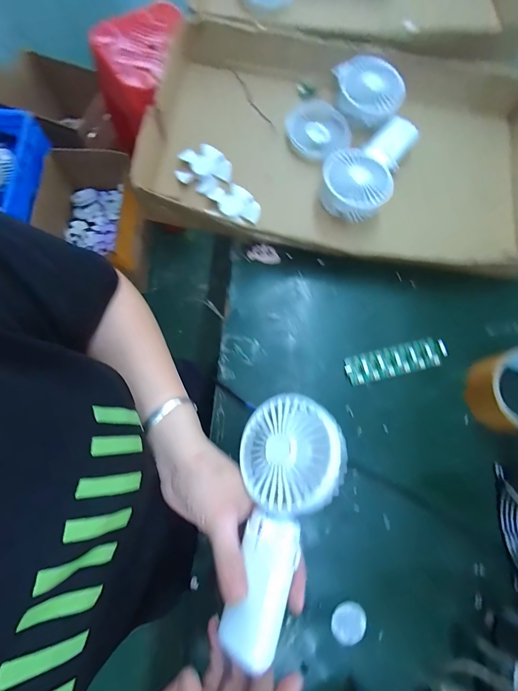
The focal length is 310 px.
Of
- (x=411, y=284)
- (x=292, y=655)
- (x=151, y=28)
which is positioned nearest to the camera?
(x=292, y=655)

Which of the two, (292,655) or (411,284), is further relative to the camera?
(411,284)

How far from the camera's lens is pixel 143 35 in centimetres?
82.3

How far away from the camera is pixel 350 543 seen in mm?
334

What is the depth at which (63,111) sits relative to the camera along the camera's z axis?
120.7 cm

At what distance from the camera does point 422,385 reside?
0.38 metres

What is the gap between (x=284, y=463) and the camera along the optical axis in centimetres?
24.6

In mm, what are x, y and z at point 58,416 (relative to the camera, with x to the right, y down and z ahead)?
(-122, 43, 188)

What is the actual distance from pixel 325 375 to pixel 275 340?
0.247 ft

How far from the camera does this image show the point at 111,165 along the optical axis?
102.3 cm

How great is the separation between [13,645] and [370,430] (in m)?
0.34

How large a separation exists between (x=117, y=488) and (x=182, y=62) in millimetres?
567

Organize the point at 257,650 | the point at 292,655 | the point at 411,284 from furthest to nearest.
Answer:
the point at 411,284 → the point at 292,655 → the point at 257,650

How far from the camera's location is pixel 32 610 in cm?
18.5

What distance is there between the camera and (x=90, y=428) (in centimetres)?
20.9

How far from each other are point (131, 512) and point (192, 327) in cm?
92.9

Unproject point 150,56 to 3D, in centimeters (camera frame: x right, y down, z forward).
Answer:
(-29.4, -78.5, 84.2)

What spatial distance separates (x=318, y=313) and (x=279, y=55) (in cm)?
39.7

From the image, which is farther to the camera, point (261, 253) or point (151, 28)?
point (151, 28)

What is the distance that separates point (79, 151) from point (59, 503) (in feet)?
3.73

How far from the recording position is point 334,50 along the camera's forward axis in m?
0.45

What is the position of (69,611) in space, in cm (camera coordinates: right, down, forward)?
(-12.4, 17.3, 20.2)

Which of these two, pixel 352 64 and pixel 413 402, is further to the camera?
pixel 352 64
